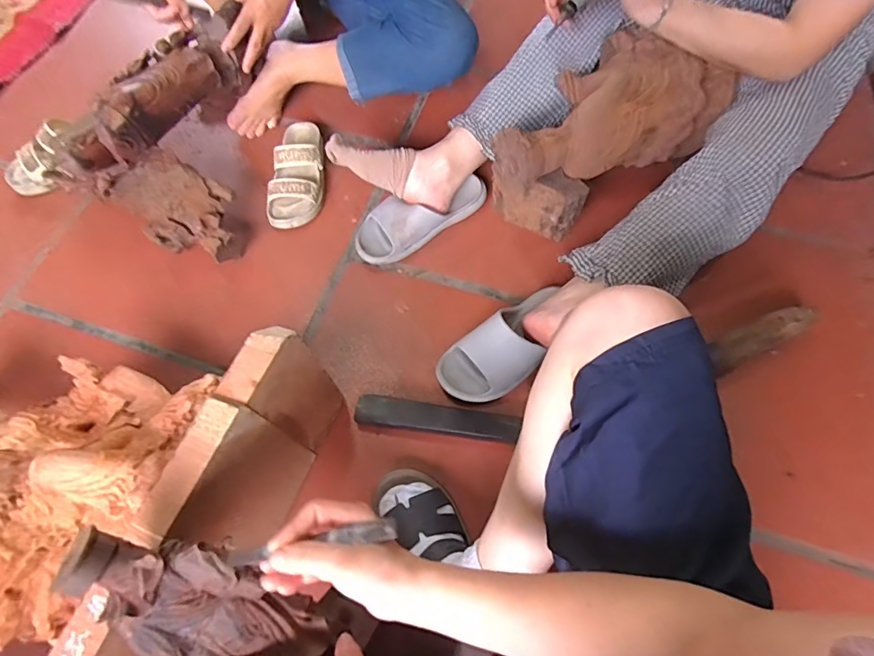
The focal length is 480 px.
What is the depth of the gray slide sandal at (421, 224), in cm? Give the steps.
Endpoints: (357, 253), (476, 175)
True size ≈ 24.6 cm
Size in the image = sqrt((476 - 357)^2 + (253 - 175)^2) = 142 px
Depth = focal length * true size / size in the image = 480 * 24.6 / 142 = 83.2 cm
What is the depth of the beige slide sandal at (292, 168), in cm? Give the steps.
Endpoints: (296, 122), (295, 228)
True size ≈ 19.0 cm
Size in the image = sqrt((296 - 295)^2 + (228 - 122)^2) = 106 px
Depth = focal length * true size / size in the image = 480 * 19.0 / 106 = 86.0 cm
